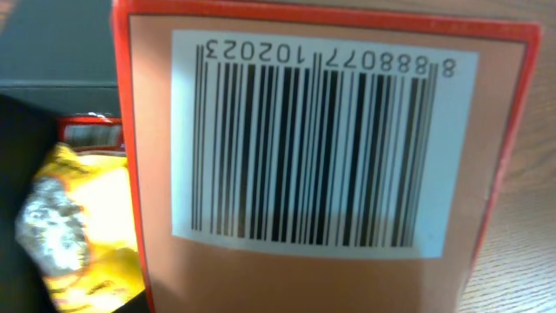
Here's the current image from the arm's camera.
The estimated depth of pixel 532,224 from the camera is 32.6 cm.
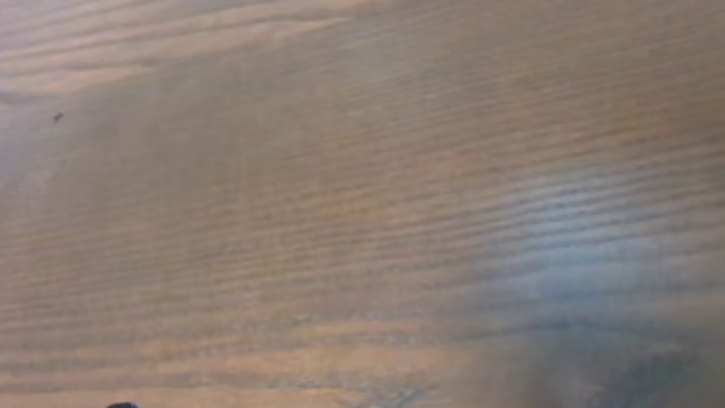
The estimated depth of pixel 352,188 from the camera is 24.7 cm.
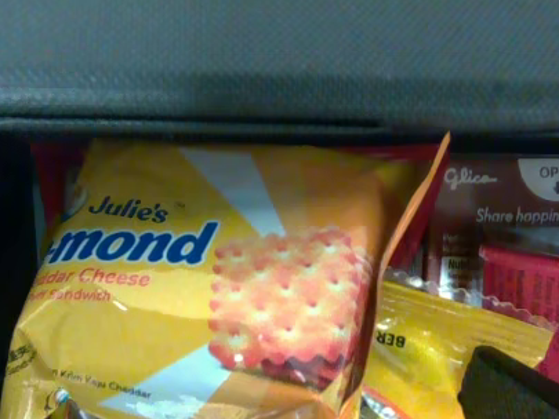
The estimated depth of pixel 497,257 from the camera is 11.0 cm.
